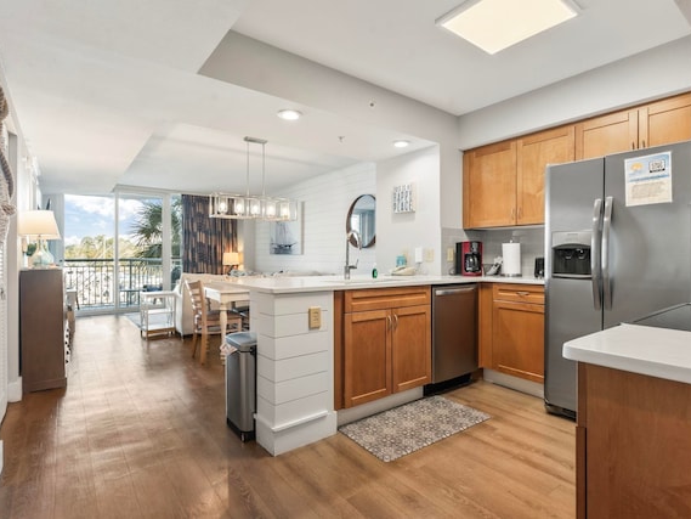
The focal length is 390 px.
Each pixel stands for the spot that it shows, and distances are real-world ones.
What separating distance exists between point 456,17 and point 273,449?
268 centimetres

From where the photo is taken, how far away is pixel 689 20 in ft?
5.42

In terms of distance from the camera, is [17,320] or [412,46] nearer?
[412,46]

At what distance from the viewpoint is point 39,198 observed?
19.5ft

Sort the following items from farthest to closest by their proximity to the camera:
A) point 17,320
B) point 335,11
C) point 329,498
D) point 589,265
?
point 17,320, point 589,265, point 335,11, point 329,498

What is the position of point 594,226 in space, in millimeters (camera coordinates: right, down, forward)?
(1607, -211, 2442)

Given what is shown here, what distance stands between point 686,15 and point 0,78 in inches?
142

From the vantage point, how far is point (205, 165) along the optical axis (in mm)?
5817

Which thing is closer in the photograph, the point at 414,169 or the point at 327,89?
the point at 327,89

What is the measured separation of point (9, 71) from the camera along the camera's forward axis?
7.82 ft

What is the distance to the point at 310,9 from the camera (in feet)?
7.20

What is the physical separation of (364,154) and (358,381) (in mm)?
2474

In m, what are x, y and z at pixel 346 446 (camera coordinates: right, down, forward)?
(0.01, 1.11, 2.30)

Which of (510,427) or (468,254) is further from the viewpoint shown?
(468,254)

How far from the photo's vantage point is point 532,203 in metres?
3.31

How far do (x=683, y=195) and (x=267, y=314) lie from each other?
2520 mm

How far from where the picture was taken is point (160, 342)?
200 inches

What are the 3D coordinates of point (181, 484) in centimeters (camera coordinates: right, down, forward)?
(-81, 111, 193)

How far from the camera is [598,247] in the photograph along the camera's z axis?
244cm

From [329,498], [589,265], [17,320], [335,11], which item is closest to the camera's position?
[329,498]

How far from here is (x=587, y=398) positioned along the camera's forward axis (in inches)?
32.3

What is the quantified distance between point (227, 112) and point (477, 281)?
250 centimetres

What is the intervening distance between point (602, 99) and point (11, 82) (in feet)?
13.4
